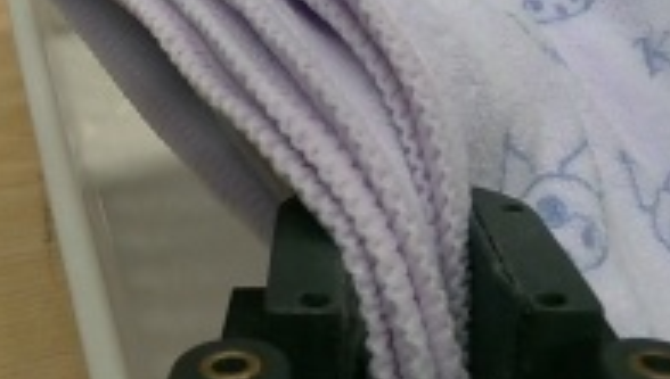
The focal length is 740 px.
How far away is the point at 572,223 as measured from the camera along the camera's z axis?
0.124m

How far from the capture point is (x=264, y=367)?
70 millimetres

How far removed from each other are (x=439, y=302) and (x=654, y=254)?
0.244 ft

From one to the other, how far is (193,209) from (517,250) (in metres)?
0.171

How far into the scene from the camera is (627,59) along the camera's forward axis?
168 millimetres

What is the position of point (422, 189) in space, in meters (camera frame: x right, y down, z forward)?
(0.011, 0.000, 0.091)

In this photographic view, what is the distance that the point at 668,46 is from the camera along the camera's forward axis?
171 millimetres

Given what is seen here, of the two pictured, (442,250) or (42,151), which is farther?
(42,151)

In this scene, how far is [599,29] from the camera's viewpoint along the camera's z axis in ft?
0.555

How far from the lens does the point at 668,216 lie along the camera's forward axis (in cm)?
15.2

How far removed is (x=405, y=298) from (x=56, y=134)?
0.308ft

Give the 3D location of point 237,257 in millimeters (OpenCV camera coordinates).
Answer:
(-31, 22, 234)

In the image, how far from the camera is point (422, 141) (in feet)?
0.303

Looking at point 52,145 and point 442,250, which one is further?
point 52,145

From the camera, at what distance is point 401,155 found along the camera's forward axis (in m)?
0.092

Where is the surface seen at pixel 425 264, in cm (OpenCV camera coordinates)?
(1.1, 0.9, 8.8)

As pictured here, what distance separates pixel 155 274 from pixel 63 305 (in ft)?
0.092

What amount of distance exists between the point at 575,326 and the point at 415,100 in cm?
3.4

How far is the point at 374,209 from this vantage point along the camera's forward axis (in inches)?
3.45

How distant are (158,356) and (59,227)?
0.083 m
